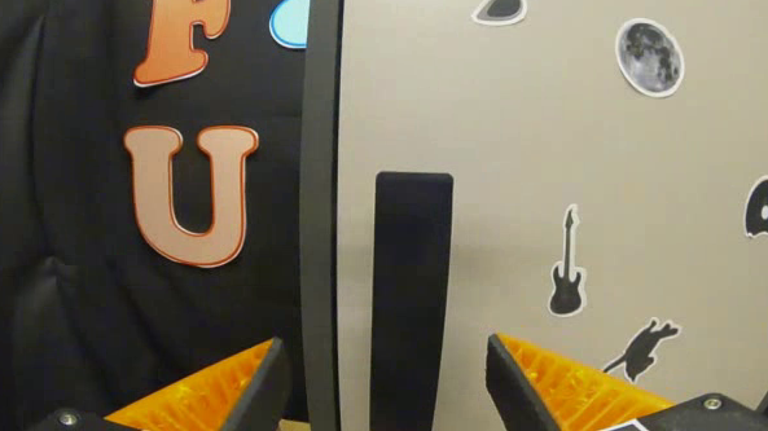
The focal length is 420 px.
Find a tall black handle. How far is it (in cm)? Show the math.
Pixel: (411, 304)
Edges: (373, 303), (445, 305)
Span in pixels = √((445 - 373)² + (305 - 303)²) = 72 px
Physical span ≈ 3.1 cm
Distance from the camera = focal length × physical span / span in pixels = 420 × 3.1 / 72 = 18.1 cm
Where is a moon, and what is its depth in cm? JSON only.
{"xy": [648, 57], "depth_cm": 18.1}
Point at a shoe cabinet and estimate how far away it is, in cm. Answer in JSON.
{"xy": [583, 177], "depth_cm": 18.2}
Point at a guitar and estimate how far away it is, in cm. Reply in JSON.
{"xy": [565, 273], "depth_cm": 18.3}
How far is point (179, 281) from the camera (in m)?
0.69
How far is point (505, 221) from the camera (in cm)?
18.3
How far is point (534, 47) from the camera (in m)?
0.18
